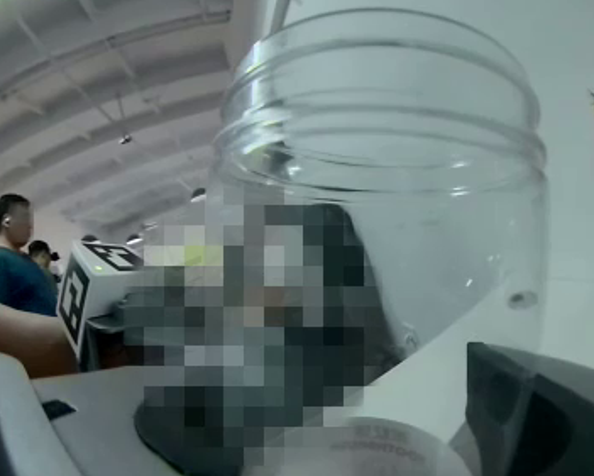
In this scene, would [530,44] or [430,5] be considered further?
[430,5]

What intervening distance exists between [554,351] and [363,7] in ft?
3.105

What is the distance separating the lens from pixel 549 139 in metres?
0.271

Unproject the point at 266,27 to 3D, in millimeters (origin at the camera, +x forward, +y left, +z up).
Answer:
(1301, 259, 1252)

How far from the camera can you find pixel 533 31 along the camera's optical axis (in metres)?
0.213

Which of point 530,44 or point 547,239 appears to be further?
point 547,239

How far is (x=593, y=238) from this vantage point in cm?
24.5

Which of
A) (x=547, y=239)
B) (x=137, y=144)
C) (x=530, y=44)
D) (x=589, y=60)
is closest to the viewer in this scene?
(x=589, y=60)

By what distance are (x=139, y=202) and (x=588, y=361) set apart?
640.0cm

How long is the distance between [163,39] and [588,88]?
11.453 feet

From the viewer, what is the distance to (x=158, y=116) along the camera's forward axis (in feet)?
11.702

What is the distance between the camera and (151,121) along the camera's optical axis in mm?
3619

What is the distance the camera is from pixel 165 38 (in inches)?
91.23

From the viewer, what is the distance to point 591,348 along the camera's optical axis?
18.0 cm

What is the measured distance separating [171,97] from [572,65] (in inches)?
164.04

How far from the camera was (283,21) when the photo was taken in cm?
117.4

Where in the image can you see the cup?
(386, 268)

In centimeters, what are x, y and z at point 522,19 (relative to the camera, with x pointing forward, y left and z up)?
(22.0, -34.5, 36.3)
